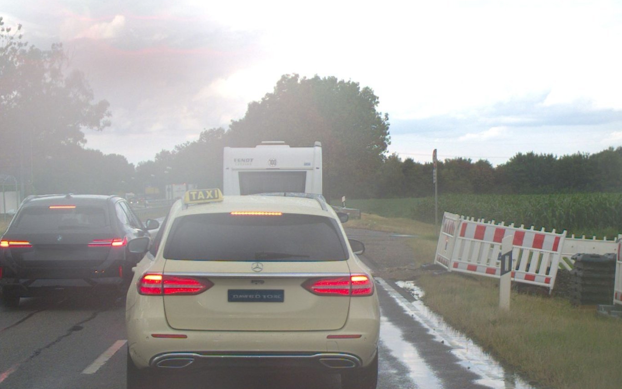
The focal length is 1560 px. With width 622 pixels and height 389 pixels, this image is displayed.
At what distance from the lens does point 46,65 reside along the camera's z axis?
77513mm

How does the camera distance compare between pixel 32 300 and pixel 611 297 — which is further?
pixel 611 297

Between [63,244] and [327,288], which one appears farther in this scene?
[63,244]

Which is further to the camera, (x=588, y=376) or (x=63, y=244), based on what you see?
(x=63, y=244)

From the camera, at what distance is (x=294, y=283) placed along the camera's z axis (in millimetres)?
10458

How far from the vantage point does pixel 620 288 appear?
23.1 meters

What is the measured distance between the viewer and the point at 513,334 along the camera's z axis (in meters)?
15.2

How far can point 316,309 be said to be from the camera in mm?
10441

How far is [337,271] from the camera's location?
10504mm

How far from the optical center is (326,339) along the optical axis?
1039 cm

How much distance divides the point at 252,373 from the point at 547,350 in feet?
13.5

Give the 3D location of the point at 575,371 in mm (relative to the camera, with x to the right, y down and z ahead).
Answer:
(2065, 1376, 12193)

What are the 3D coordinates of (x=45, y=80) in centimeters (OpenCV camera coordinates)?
(-1337, -570, 7819)

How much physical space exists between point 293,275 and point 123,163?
921 cm

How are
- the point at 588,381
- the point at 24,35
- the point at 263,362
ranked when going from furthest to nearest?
1. the point at 24,35
2. the point at 588,381
3. the point at 263,362

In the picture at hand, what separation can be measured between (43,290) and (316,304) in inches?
368

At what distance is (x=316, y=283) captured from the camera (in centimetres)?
1043

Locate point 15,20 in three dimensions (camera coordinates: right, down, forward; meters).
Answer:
(-15.03, -8.80, 79.07)

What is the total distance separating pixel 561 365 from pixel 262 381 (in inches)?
127

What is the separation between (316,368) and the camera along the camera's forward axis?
1036 centimetres

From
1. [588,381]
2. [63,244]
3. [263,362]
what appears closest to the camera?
[263,362]

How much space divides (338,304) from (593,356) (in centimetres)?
336

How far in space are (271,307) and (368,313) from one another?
0.65m
